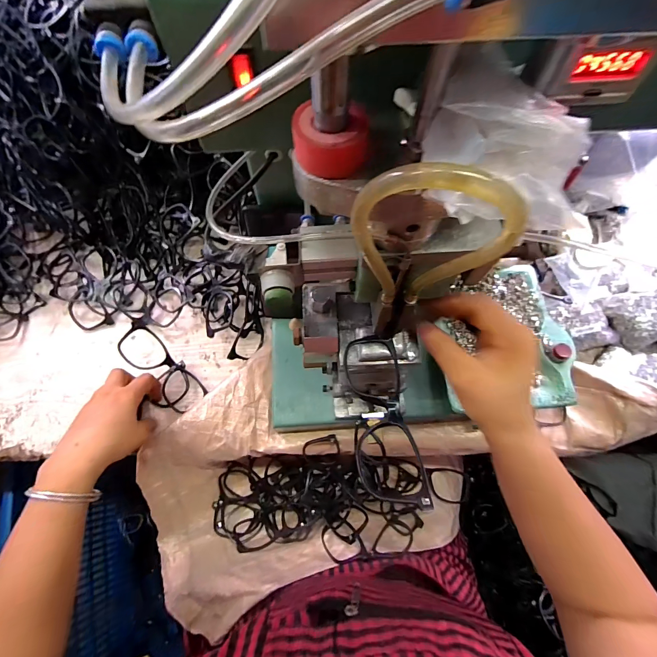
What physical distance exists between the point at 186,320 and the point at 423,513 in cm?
45.7

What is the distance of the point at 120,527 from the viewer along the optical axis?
101.5 cm

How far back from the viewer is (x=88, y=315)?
20.78 inches

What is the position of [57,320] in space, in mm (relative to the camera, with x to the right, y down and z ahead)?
(-407, -12, 516)

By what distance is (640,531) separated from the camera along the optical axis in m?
0.627

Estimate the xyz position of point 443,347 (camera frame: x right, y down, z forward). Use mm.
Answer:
(93, 16, 279)

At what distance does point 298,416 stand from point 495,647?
0.268m

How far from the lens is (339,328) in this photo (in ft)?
1.036

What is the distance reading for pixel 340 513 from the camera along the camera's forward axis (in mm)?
478

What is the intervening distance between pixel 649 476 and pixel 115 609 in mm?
1331

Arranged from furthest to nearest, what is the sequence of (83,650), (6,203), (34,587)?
(83,650) → (6,203) → (34,587)

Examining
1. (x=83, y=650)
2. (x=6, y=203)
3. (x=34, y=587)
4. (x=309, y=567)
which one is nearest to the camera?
(x=34, y=587)

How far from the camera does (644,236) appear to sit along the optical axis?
527 millimetres

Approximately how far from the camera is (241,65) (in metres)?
0.172

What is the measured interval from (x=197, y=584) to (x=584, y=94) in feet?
1.980

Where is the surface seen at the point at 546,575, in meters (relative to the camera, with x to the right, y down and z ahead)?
(0.206, 0.233, 0.324)

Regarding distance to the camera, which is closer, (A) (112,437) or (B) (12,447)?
(A) (112,437)

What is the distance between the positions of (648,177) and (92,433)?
87.0 centimetres

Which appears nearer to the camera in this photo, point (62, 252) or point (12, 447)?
point (12, 447)

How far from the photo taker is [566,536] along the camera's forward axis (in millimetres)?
301

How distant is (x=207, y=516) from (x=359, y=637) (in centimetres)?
32.7

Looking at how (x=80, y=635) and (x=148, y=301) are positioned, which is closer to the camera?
(x=148, y=301)

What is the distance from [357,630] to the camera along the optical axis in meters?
0.271
